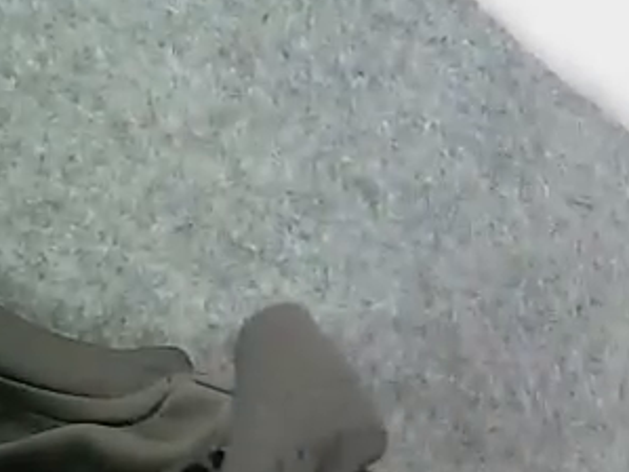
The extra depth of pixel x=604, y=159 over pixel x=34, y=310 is 9cm.
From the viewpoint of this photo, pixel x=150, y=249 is 31cm away.
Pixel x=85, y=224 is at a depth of 30cm.
